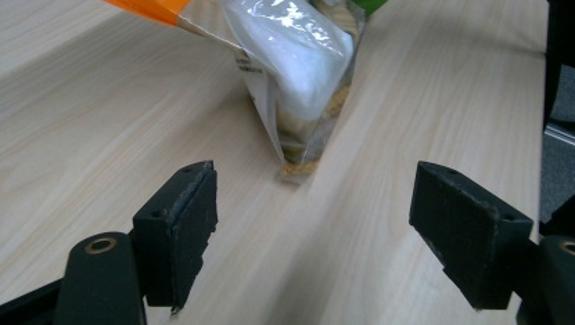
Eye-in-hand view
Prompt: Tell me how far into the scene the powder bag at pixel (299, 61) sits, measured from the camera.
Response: 13.9 cm

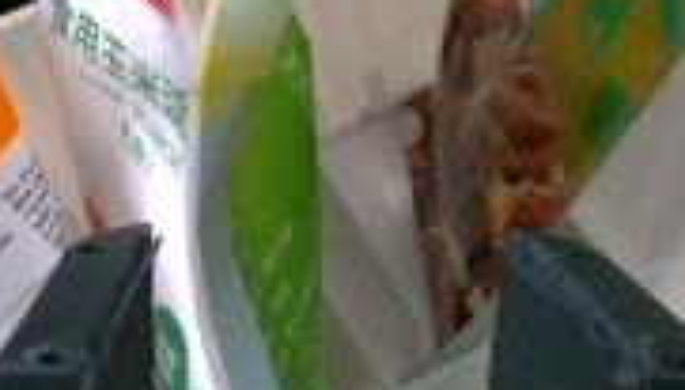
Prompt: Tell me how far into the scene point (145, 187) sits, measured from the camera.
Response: 19.9 cm

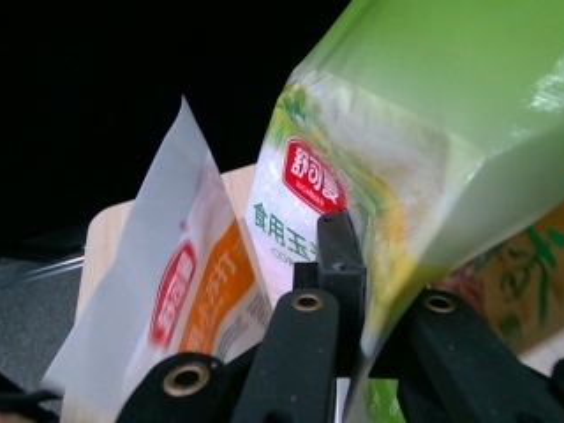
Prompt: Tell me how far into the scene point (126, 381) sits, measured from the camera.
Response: 12.9 cm

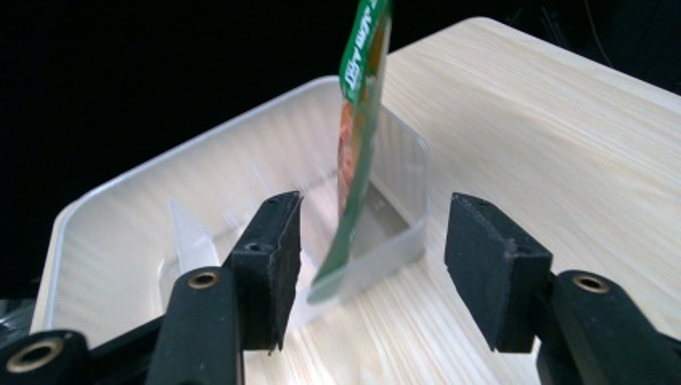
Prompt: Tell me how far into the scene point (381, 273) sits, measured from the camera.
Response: 25.0 cm

